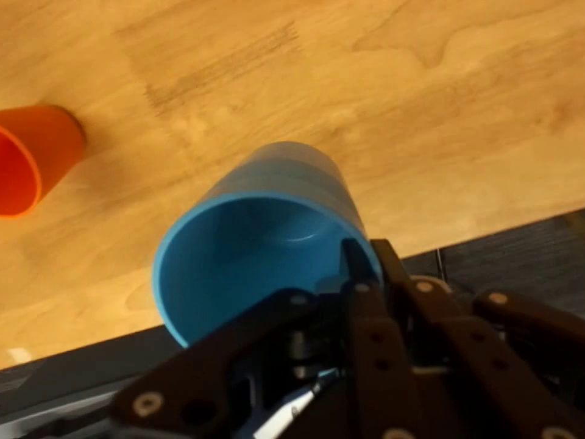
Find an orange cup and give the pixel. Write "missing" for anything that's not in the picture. column 14, row 160
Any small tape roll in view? No
